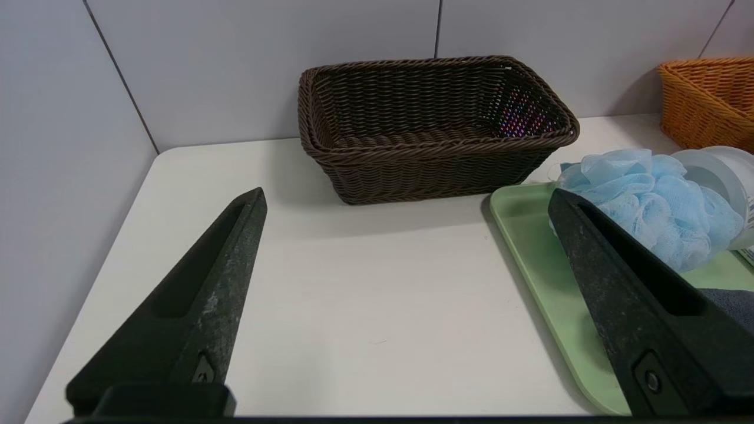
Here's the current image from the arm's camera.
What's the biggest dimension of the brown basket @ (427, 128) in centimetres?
29.1 cm
